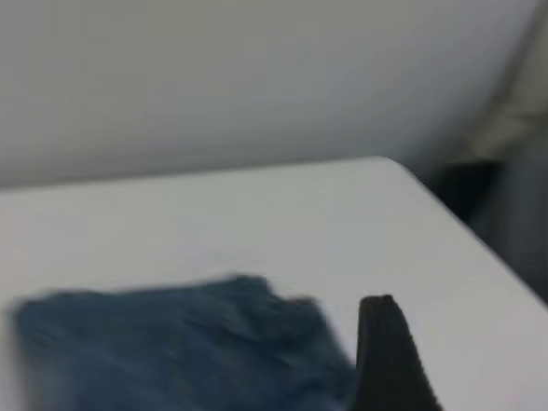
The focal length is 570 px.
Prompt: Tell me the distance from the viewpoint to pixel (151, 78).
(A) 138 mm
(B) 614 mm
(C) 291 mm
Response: B

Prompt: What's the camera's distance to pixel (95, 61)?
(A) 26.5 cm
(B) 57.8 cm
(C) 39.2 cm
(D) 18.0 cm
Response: B

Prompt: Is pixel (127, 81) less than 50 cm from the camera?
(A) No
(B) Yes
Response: A

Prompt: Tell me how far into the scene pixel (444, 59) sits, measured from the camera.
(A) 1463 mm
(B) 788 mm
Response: B

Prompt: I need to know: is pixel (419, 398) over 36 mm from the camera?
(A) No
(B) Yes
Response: B

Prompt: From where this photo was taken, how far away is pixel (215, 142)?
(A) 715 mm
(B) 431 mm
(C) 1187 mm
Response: A

